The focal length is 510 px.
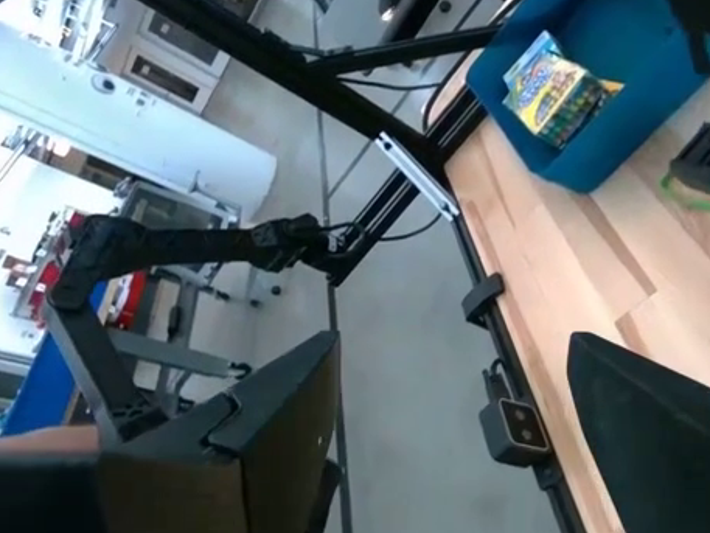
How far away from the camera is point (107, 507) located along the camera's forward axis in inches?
1.56

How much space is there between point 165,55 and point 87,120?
5.330ft

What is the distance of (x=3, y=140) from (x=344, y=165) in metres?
3.041

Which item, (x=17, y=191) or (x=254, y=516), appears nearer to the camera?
(x=254, y=516)

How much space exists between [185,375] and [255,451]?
3.729m

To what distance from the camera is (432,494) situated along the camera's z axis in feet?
5.536

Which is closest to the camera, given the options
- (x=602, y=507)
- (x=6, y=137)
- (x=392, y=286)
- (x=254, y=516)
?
(x=254, y=516)

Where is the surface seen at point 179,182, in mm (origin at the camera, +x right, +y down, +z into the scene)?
(-1274, -615, 3837)

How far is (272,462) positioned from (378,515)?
2028mm

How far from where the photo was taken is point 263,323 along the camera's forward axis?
12.181ft

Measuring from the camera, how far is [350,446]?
7.283 ft

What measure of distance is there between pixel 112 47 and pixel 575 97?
17.191ft

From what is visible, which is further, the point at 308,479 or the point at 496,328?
the point at 496,328

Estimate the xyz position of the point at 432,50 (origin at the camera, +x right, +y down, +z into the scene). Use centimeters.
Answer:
(9.6, -26.5, 61.0)

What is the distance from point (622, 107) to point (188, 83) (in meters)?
5.325

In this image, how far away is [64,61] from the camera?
3.653 meters

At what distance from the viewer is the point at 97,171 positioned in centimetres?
462.0

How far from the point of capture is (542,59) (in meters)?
0.512

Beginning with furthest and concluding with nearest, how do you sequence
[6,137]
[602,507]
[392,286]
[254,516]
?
[6,137]
[392,286]
[602,507]
[254,516]

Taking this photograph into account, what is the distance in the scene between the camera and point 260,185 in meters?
4.005

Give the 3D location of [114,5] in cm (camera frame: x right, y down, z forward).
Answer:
(-212.4, -232.1, 468.2)

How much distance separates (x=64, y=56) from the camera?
365.4 cm

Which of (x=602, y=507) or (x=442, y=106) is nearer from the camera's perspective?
(x=602, y=507)
